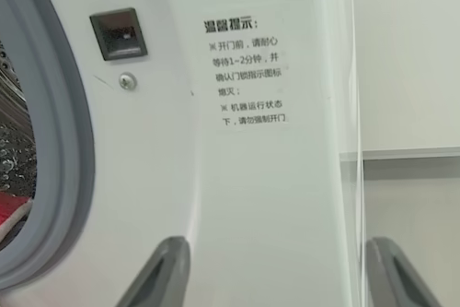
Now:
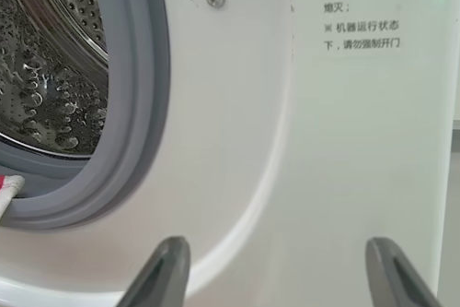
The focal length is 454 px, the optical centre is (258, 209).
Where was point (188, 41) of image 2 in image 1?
[106, 117]
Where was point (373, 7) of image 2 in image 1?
[258, 91]
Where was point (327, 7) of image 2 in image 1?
[221, 92]
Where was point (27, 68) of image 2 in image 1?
out of view
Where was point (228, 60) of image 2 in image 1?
[145, 133]
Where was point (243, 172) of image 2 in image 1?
[169, 229]
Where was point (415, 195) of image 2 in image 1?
[319, 241]
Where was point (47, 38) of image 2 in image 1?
out of view
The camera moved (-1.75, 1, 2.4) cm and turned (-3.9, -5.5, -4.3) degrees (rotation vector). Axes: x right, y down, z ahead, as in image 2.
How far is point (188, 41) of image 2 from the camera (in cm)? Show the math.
Same point in image 1: (106, 117)
Lens distortion: small
Without the rotation = (106, 117) rotated by (3.9, 5.5, 4.3) degrees = (159, 78)
Disparity in y = 78 - 41 = 37 px
Pixels from centre = 78 - 209 = -131 px
Depth = (focal length * move down - pixels from centre * move ahead) / disparity = (454 * 1 - (-131) * 2.4) / 37 = (454 - (-314.4)) / 37 = 768.4 / 37 = 20.8 cm
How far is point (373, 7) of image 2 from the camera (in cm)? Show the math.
Same point in image 1: (258, 91)
Lens distortion: small
Without the rotation = (258, 91) rotated by (3.9, 5.5, 4.3) degrees = (312, 59)
Disparity in x = 312 - 373 = -61 px
Pixels from centre = 312 - 258 = 54 px
Depth = (focal length * move right - pixels from centre * move ahead) / disparity = (454 * (-1.75) - 54 * 2.4) / (-61) = (-794.5 - 129.6) / (-61) = -924.1 / (-61) = 15.1 cm
